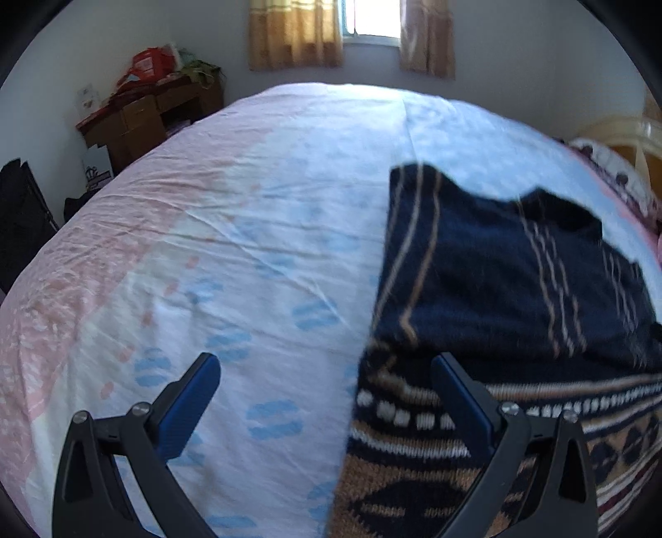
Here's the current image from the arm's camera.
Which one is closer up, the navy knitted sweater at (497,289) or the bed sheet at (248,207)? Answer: The navy knitted sweater, by the look of it.
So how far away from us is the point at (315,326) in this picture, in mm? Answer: Somewhere near 147 millimetres.
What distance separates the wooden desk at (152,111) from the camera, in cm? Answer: 103.1 centimetres.
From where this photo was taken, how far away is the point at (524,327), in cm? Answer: About 11.3 centimetres.
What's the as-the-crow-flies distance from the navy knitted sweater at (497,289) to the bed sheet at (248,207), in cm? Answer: roughly 22.2 centimetres
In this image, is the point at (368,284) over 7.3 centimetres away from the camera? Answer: yes
